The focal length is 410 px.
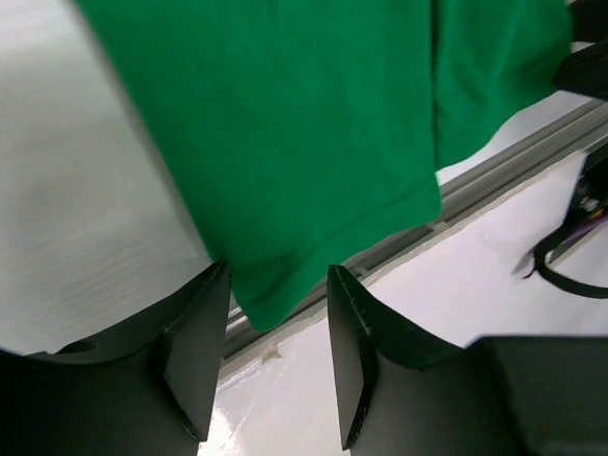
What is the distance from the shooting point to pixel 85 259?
0.130m

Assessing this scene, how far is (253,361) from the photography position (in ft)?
0.674

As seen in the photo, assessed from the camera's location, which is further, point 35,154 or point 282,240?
point 282,240

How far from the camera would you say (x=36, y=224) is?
0.116 metres

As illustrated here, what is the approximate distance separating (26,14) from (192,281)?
78 mm

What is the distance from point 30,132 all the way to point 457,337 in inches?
13.17

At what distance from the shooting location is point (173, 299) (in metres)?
0.104

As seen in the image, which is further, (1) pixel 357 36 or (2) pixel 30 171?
(1) pixel 357 36

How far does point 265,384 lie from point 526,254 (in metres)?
0.246

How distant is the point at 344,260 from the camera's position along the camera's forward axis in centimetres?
21.2

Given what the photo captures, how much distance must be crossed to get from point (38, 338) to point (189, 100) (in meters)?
0.094

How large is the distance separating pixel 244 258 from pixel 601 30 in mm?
212

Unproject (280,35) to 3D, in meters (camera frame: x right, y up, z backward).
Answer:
(-0.007, 0.062, -0.131)

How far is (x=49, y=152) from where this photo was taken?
0.109 metres

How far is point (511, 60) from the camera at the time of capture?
0.646ft

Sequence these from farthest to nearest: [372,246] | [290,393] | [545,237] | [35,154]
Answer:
[545,237] → [290,393] → [372,246] → [35,154]

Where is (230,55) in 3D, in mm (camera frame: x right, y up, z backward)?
(-22, 53, -125)

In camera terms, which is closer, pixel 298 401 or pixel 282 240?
pixel 282 240

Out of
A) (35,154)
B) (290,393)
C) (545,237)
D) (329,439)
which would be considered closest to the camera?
(35,154)

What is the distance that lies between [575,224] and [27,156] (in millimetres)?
381

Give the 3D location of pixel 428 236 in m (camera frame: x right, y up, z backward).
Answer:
(0.073, -0.005, -0.243)

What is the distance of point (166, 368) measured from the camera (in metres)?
0.070

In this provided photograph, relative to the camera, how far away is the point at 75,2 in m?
0.096
